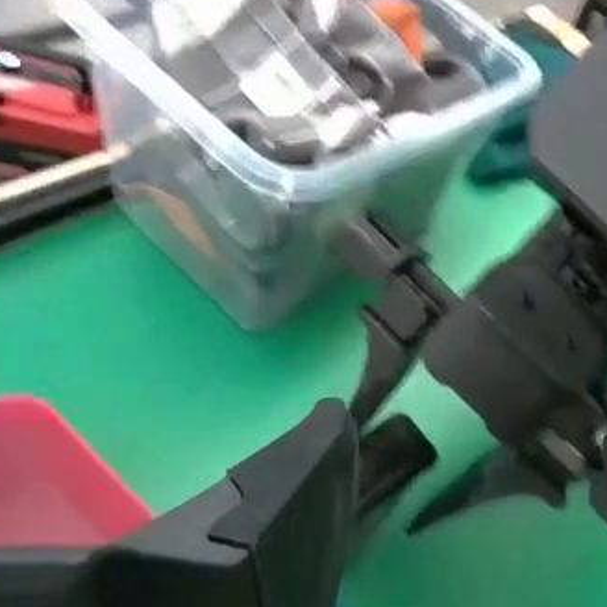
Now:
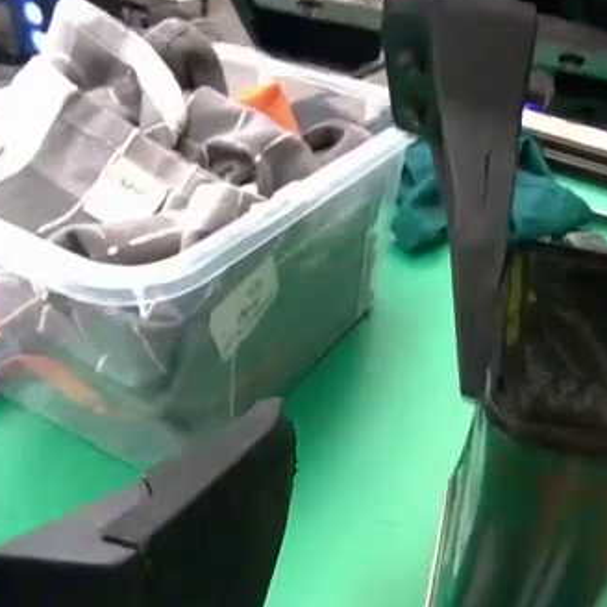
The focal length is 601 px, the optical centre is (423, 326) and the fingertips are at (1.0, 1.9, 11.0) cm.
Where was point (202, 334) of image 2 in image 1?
[310, 222]
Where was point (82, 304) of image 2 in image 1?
[238, 180]
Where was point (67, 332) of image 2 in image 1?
[208, 189]
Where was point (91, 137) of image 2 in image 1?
[260, 29]
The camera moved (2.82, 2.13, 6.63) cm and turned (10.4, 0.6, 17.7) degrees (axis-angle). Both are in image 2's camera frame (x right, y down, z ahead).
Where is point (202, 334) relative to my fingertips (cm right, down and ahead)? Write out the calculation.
Match in image 1: (310, 222)
Lens distortion: small
With the camera's turn undone = (310, 222) rotated by (-10.4, -0.6, -17.7) degrees = (295, 370)
Disparity in x = 295 - 202 = 93 px
Pixels from centre = 295 - 423 = -128 px
Depth = (focal length * move right - pixels from centre * move ahead) / disparity = (601 * 2.82 - (-128) * 6.63) / 93 = (1694.82 - (-848.64)) / 93 = 2543.46 / 93 = 27.3 cm
Right of the camera = (x - centre x) * depth / focal length = (202 - 423) * 27.3 / 601 = -10.0 cm
Down from the camera = (y - centre y) * depth / focal length = (334 - 326) * 27.3 / 601 = 0.4 cm
From the fingertips = (right, down, depth) - fingertips = (-10.0, 0.4, 27.3) - (1.0, 1.9, 11.0) = (-11.0, -1.5, 16.3) cm
Between the fingers? no
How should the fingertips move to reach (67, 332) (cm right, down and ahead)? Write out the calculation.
Match in image 1: (208, 189)
Lens distortion: small
With the camera's turn undone = (208, 189) rotated by (-10.4, -0.6, -17.7) degrees = (190, 370)
Disparity in x = 190 - 67 = 123 px
Pixels from centre = 190 - 423 = -233 px
Depth = (focal length * move right - pixels from centre * move ahead) / disparity = (601 * 2.82 - (-233) * 6.63) / 123 = (1694.82 - (-1544.79)) / 123 = 3239.61 / 123 = 26.3 cm
Right of the camera ~ -15.8 cm
Down from the camera ~ 0.3 cm
From the fingertips = (right, down, depth) - fingertips = (-15.8, 0.3, 26.3) - (1.0, 1.9, 11.0) = (-16.8, -1.6, 15.3) cm
Between the fingers? no
